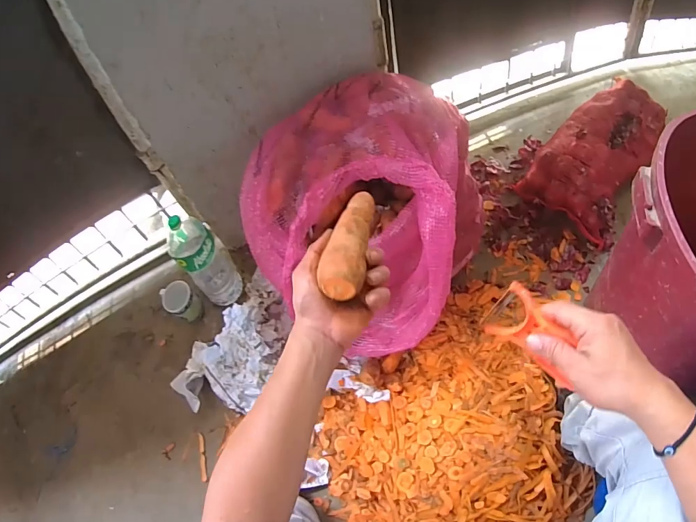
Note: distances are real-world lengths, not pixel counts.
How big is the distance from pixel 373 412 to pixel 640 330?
53.3 cm

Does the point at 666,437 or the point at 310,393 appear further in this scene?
the point at 310,393

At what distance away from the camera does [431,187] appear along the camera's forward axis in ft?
2.03

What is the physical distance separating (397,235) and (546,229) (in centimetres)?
49.0

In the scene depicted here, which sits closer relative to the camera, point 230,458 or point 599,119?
point 230,458

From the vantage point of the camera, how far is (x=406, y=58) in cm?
97.2

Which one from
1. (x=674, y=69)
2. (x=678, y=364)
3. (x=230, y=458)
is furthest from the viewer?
(x=674, y=69)

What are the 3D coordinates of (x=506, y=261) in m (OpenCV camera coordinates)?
(0.383, 0.002, 0.988)

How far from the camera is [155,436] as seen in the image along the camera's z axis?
3.097 feet

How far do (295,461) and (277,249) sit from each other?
402 mm

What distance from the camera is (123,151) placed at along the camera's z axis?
2.857 feet

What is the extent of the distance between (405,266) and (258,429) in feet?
1.44

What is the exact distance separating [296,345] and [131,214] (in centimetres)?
101.2

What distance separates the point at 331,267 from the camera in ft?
1.43

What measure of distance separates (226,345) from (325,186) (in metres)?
0.49

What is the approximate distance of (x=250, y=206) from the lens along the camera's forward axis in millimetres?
749

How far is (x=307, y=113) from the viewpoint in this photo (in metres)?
0.76

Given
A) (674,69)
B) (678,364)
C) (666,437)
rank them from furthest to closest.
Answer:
(674,69) > (678,364) > (666,437)

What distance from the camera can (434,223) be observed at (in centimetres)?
62.6

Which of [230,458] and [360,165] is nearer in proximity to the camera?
[230,458]

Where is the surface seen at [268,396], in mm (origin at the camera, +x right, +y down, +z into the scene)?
(-83, 133, 408)

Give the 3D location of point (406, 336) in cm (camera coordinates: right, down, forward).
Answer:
(10.0, 13.2, 74.0)

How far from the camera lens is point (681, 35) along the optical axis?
3.846 feet
